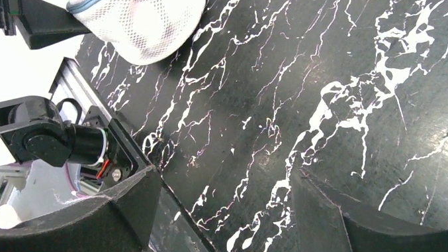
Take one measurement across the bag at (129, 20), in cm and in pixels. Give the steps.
Actual size ≈ 14.1 cm
Opposite edges: (79, 20), (198, 20)
Size in the image = 198 - 79 = 119 px
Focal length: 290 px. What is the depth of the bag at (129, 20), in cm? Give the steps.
Depth = focal length * actual size / size in the image = 290 * 14.1 / 119 = 34.4 cm
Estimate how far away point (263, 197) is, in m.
0.290
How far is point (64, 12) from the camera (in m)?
0.337
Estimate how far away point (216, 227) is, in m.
0.319
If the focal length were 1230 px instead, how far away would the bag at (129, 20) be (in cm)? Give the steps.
Depth = focal length * actual size / size in the image = 1230 * 14.1 / 119 = 145.7 cm
